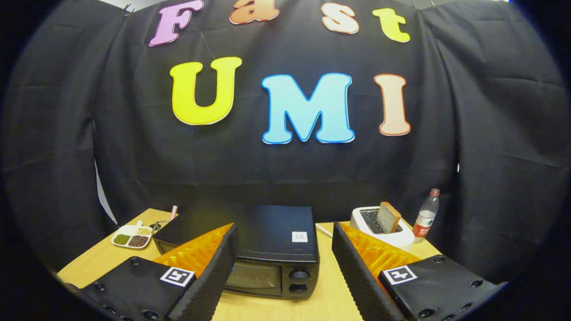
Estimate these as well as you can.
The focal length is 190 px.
Work out how far point (388, 61) is from the camera's viewpoint. Report lengths in inches. Roughly is fine. Leave out the unit. 24
For point (286, 49) and the bottle at (425, 216), how much farther from the camera is the first? Report lengths in inches. Roughly is fine. Leave out the unit. 5
Is point (330, 50) less than 10 in away from where the picture was taken? Answer yes or no. no
distance point (330, 50) and the bottle at (425, 216)
Report lengths in inches. Roughly is fine. Leave out the unit. 30
Between point (384, 51) and the white toaster at (379, 226), which is further from where the shot was taken? point (384, 51)
